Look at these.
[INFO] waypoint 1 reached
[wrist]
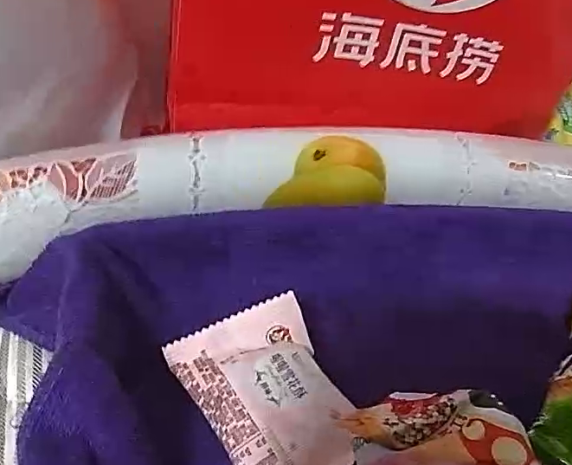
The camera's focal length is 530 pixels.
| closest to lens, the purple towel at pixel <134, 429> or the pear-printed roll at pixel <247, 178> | the purple towel |
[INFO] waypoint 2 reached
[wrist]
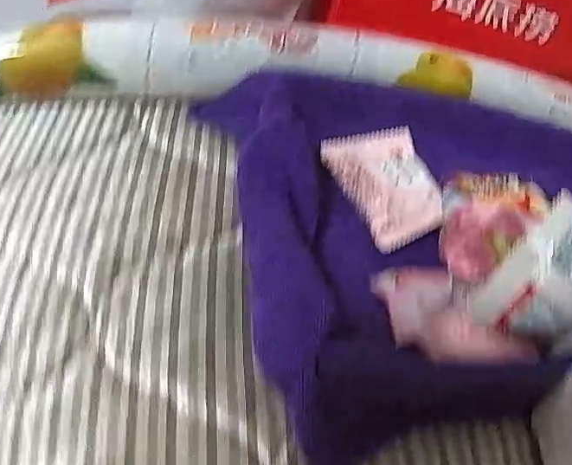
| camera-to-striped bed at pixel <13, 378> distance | 19.6 cm |
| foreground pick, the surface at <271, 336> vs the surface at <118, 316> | the surface at <271, 336> |
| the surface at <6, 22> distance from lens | 29.8 cm |
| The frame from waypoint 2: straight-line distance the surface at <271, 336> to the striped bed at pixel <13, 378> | 11.3 cm |
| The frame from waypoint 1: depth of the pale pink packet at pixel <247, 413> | 17.1 cm |
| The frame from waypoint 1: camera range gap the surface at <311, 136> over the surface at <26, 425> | 9.0 cm |
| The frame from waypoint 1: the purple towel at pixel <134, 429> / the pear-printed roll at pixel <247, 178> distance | 10.7 cm |
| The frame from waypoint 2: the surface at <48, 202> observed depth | 26.8 cm |
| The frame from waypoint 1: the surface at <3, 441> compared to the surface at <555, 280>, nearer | the surface at <3, 441> |
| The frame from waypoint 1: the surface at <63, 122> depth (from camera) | 22.9 cm |
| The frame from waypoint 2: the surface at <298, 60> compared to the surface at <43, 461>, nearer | the surface at <43, 461> |
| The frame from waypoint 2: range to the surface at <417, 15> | 36.0 cm |
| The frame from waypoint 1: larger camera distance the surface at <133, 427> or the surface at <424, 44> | the surface at <424, 44> |
